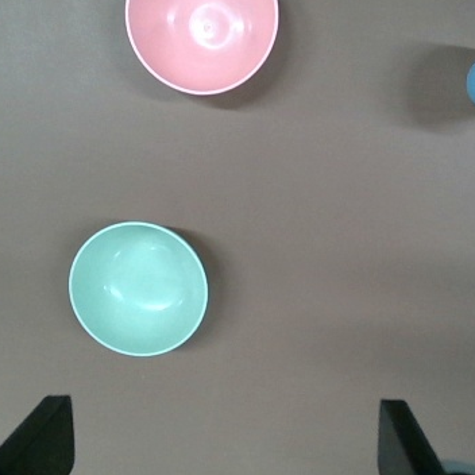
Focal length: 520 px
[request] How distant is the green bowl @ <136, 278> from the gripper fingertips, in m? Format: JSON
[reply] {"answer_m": 0.407}
